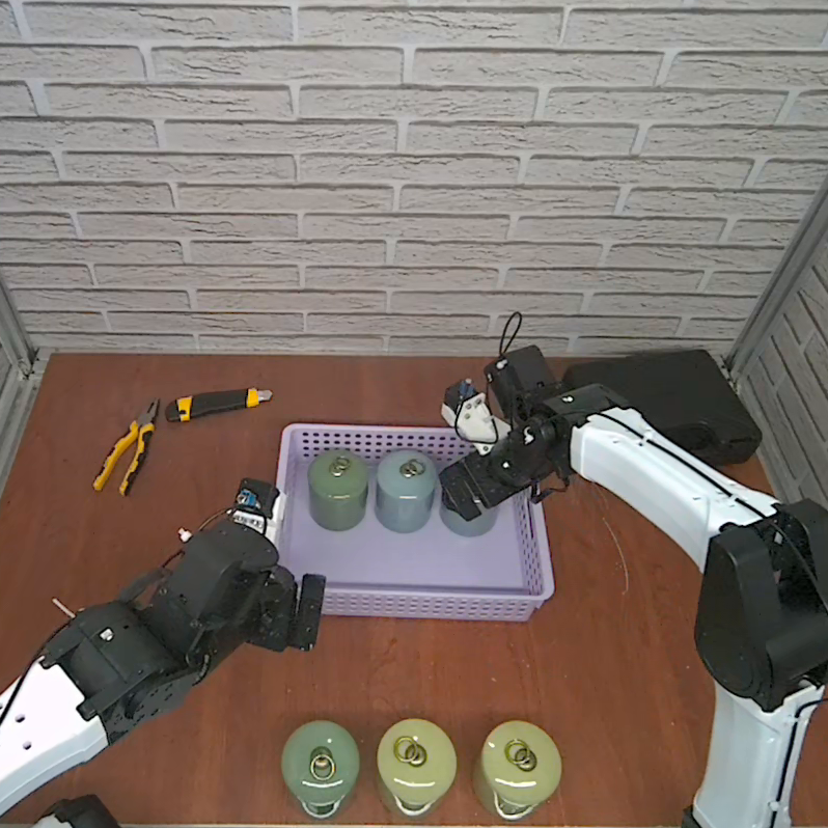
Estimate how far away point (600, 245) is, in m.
1.112
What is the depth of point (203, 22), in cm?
86.6
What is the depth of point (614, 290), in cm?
117.4
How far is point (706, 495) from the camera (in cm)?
57.0
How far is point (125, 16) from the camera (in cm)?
85.6
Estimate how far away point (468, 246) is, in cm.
111.4
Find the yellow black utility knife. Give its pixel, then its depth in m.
(181, 411), 1.139 m
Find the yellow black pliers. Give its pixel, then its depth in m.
(136, 440), 1.099 m
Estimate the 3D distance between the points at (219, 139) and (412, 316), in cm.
40.9
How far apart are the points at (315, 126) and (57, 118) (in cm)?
32.8
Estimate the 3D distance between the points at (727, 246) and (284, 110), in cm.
66.9
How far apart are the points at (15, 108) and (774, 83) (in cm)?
93.6
